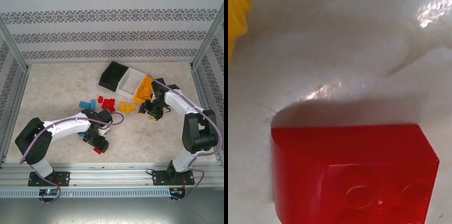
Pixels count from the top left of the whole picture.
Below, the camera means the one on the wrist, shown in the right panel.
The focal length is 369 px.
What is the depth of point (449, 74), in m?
0.11
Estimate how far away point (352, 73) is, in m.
0.11
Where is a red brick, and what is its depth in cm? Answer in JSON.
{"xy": [354, 184], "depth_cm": 10.3}
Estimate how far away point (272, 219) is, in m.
0.13
